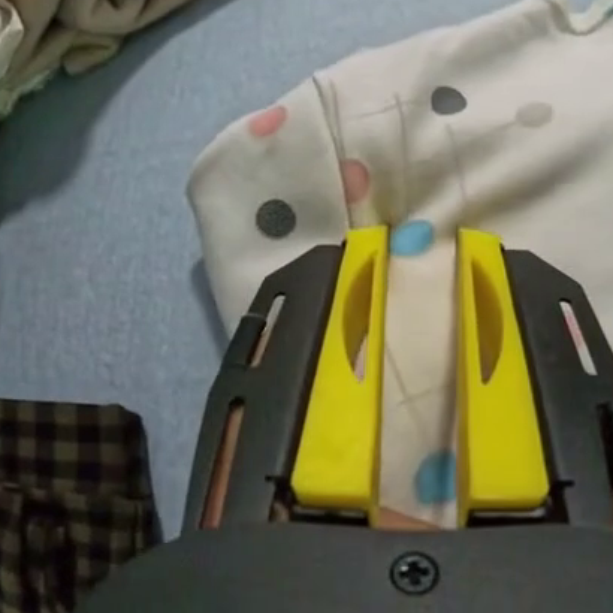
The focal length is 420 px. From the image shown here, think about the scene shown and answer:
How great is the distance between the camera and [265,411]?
0.080 meters

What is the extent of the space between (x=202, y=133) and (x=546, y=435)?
0.265m

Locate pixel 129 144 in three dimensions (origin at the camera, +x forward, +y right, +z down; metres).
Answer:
(0.276, -0.129, -0.108)

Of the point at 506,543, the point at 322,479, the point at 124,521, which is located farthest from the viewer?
the point at 124,521

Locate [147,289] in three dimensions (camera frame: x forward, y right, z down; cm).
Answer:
(23.6, -9.1, -0.8)

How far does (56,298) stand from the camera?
9.77 inches

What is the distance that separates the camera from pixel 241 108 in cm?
26.6

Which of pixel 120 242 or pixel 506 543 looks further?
pixel 120 242

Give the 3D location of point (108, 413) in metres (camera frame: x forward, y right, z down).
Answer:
(0.184, -0.091, 0.049)

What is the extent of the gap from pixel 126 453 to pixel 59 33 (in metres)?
0.307

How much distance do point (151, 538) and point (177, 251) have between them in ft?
0.487

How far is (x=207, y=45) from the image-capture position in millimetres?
296

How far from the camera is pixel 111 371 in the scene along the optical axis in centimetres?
22.5

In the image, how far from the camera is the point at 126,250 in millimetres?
247

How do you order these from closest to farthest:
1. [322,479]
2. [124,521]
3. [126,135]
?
[322,479], [124,521], [126,135]

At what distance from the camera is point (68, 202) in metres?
0.271

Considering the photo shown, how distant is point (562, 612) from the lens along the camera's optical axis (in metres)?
0.040

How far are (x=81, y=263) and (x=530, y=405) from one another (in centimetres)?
26.1

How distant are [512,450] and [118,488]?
0.168 meters

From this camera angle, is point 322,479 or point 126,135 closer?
point 322,479

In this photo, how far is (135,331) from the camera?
0.753 feet

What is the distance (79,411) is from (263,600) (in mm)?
159
